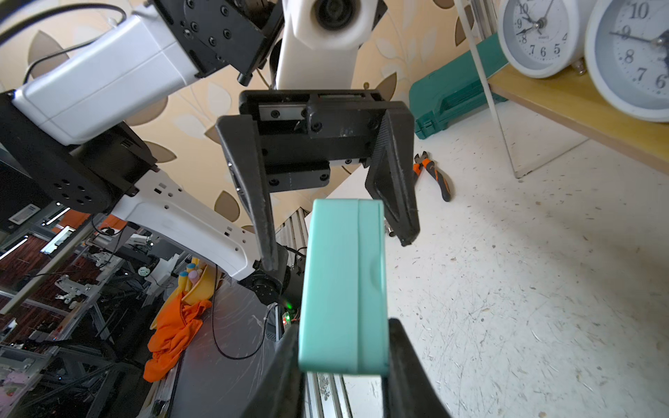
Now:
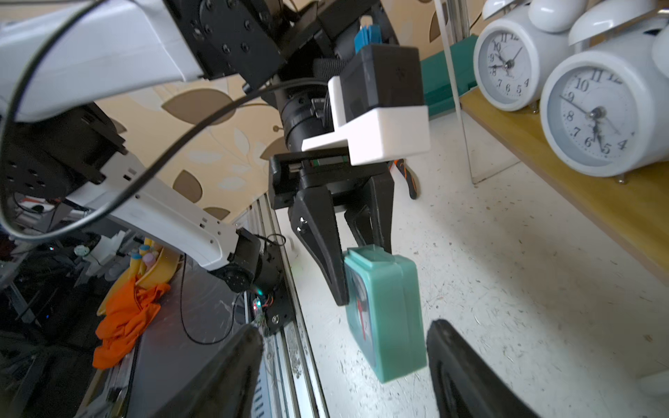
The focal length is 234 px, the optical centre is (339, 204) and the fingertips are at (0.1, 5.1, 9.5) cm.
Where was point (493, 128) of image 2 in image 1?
[531, 100]
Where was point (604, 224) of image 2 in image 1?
out of view
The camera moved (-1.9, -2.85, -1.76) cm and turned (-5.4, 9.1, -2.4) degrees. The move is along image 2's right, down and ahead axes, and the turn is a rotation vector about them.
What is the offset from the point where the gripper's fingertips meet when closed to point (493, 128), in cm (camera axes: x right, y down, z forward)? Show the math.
In image 1: (531, 100)
Lens distortion: small
With the camera's turn undone = (531, 100) rotated by (5.4, -9.1, 2.4) degrees = (486, 93)
Shift in y = 93 - 128 = -35 px
Pixels from centre = 93 - 204 = -111 px
Depth = (focal length * move down - pixels from centre * move ahead) / shift = (234 * (-2.85) - (-111) * (-1.76)) / (-35) = (-666.9 - 195.36) / (-35) = -862.26 / (-35) = 24.6 cm
Right of the camera ≈ 16.1 cm
Down from the camera ≈ -7.5 cm
Offset = (right, down, depth) - fingertips = (16.1, -7.5, 24.6) - (0.1, 5.1, 9.5) = (16.0, -12.6, 15.1) cm
Between the fingers? no
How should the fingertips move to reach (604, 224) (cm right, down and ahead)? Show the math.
In image 1: out of view, so can't triangulate
Depth by eye ≈ 16.4 cm
Right of the camera = (x - centre x) * depth / focal length = (604 - 339) * 16.4 / 234 = 18.6 cm
Down from the camera = (y - centre y) * depth / focal length = (224 - 204) * 16.4 / 234 = 1.4 cm
Offset = (right, down, depth) - fingertips = (18.6, 1.4, 16.4) - (0.1, 5.1, 9.5) = (18.5, -3.7, 6.9) cm
Between the fingers? no
